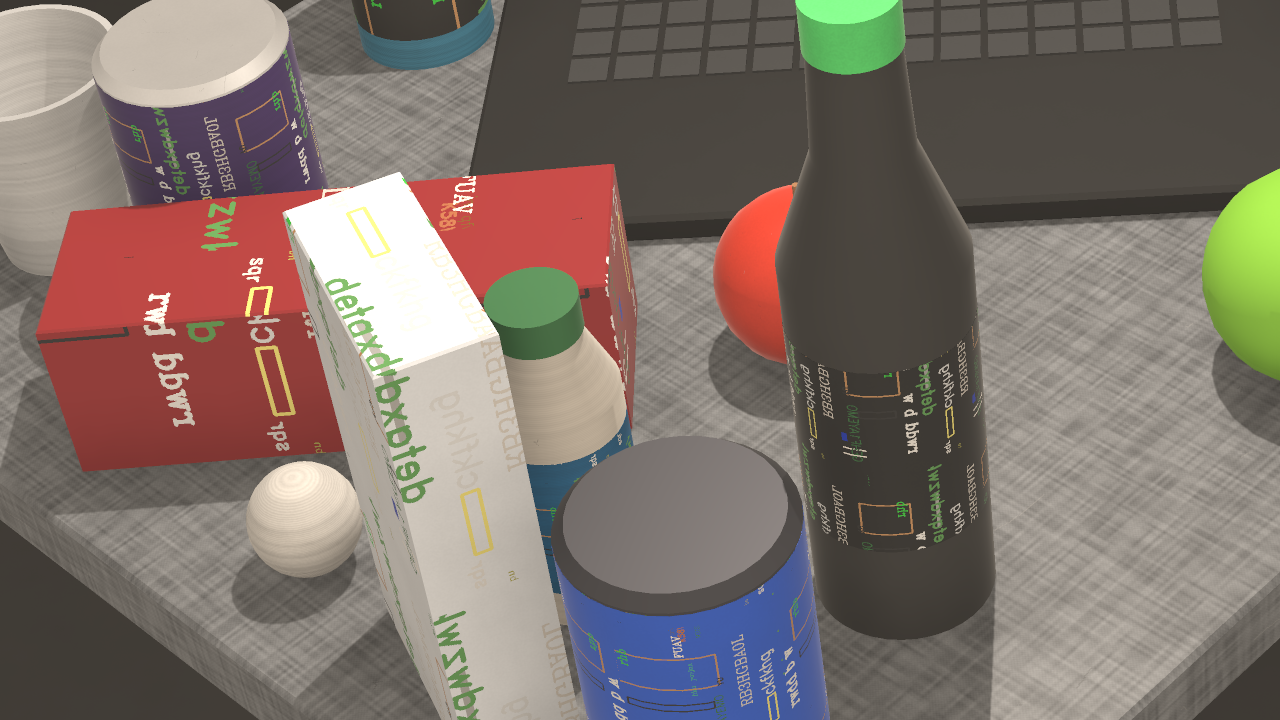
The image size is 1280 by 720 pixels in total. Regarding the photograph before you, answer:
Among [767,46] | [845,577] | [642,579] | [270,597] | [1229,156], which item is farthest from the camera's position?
[767,46]

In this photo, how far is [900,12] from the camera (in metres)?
0.813

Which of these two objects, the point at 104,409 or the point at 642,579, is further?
the point at 104,409

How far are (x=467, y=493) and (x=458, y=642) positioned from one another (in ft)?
0.189

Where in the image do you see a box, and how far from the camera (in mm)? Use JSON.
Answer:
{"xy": [433, 454], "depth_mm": 830}

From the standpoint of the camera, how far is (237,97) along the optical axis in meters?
1.047

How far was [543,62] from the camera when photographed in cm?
119.9

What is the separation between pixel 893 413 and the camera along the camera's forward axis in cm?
87.7

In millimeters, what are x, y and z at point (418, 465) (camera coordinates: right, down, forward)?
(-64, 30, 831)

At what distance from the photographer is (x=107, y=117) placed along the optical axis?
3.506 feet

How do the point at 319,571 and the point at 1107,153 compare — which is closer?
the point at 319,571

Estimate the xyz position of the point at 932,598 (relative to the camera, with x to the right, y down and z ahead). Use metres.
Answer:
(0.094, 0.077, 0.930)

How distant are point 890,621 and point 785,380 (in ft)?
0.449

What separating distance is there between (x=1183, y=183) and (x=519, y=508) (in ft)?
1.142

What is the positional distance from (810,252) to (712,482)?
0.074m

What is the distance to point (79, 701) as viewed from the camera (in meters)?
1.848

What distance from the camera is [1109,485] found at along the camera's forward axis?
983mm

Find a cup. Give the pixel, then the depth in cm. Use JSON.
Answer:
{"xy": [54, 138], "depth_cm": 109.9}

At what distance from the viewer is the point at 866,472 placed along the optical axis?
35.22 inches
